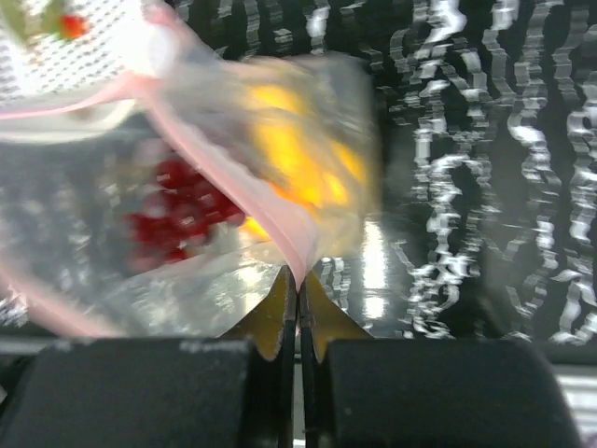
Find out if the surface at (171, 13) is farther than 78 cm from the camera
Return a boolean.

false

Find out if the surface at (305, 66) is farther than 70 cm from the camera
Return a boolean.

false

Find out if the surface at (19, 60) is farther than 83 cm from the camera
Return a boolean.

false

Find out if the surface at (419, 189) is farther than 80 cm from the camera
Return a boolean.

false

